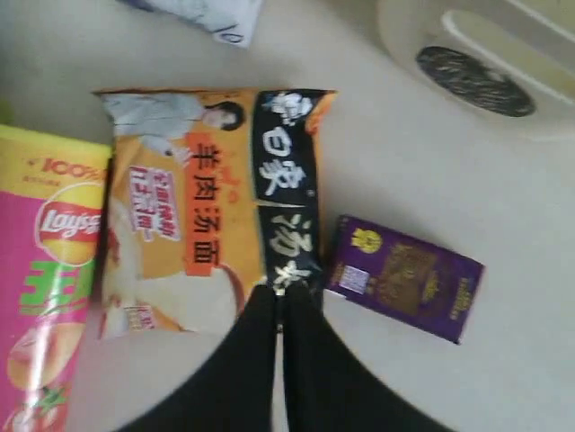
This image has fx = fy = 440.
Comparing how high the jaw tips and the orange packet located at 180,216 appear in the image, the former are lower.
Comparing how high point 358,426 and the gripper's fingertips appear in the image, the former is lower.
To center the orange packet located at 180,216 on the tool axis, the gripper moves 6 centimetres left and 3 centimetres down.
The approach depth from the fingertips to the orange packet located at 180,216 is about 13 centimetres.
